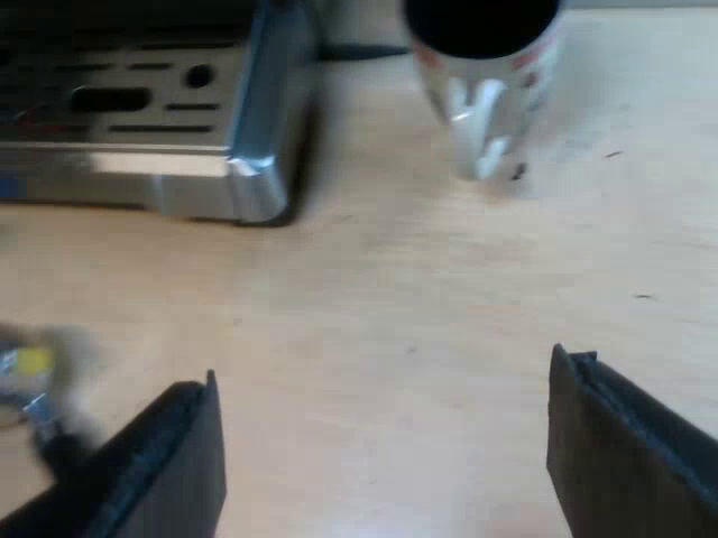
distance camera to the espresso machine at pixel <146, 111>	41.1 cm
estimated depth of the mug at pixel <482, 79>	33.8 cm
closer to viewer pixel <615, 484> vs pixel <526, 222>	pixel <615, 484>
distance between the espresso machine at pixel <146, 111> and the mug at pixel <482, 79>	20.2 cm
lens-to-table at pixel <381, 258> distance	40.8 cm
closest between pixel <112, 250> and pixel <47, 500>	pixel <47, 500>
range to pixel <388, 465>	35.4 cm
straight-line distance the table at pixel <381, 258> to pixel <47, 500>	33.9 cm
